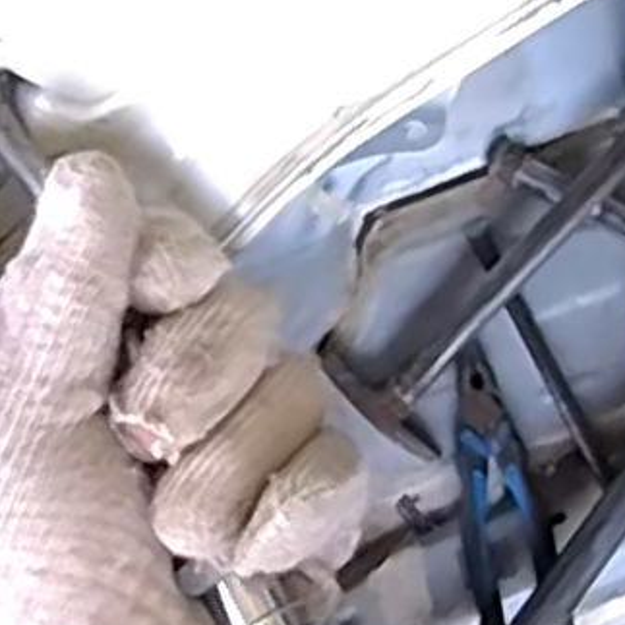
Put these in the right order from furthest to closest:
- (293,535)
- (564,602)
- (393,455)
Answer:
(393,455), (564,602), (293,535)

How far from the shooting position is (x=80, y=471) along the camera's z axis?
0.268m

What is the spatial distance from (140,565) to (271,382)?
50mm

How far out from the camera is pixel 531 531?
758 mm

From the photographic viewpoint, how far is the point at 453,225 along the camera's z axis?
838mm

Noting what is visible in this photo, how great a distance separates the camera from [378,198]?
837 mm

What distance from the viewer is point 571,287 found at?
2.671 ft

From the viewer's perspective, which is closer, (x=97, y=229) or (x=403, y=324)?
(x=97, y=229)

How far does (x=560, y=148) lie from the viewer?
85.8 cm

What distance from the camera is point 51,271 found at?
0.277 meters

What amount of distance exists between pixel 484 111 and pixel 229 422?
23.24 inches

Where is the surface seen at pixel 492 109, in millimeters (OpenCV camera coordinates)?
(122, -138, 829)

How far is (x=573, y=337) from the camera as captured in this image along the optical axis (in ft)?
2.653

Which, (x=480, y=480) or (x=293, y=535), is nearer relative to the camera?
(x=293, y=535)

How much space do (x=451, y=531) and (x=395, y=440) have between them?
0.224ft

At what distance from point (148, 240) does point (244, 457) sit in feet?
0.180

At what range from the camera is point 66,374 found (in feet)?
0.902

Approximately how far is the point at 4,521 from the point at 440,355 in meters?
0.547

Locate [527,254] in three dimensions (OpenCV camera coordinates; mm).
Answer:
(139, -38, 791)

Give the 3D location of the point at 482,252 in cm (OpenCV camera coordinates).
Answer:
(11.6, -4.1, 83.3)

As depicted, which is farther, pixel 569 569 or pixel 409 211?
pixel 409 211

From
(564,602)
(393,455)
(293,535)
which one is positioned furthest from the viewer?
(393,455)

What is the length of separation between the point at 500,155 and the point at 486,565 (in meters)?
0.279
